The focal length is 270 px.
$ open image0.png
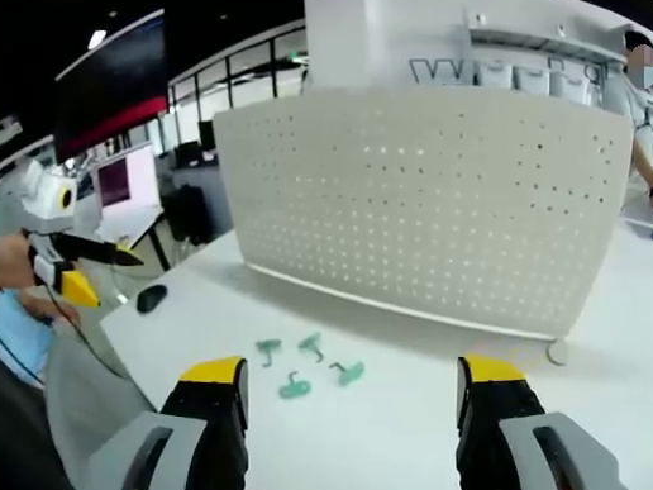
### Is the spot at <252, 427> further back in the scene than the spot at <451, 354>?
no

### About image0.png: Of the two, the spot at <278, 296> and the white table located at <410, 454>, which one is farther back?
spot at <278, 296>

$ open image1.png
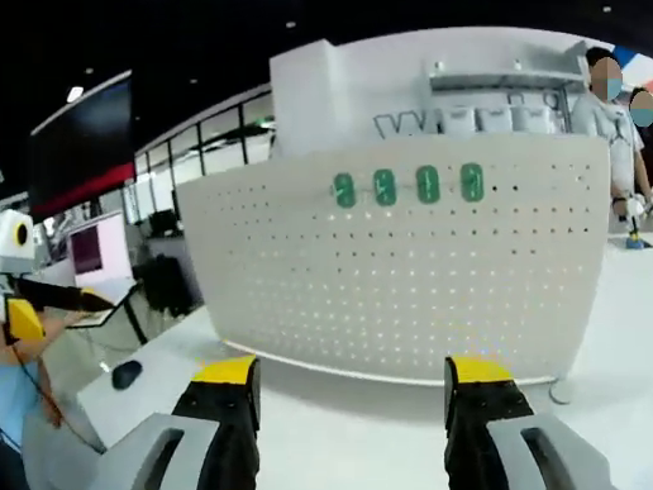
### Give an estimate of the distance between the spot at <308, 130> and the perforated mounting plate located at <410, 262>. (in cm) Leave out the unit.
260.8

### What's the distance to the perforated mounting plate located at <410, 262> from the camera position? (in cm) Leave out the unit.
32.6

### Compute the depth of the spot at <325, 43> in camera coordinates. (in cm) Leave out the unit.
227.5

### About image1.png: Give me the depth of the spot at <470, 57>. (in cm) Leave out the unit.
191.4

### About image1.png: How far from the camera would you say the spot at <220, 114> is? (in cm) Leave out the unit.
382.8

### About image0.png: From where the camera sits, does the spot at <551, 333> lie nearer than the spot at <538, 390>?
no

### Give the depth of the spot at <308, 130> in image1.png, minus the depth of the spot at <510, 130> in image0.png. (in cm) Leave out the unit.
237.2

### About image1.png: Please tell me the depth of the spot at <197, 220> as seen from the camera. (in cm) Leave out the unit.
48.2

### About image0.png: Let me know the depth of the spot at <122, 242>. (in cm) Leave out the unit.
63.7

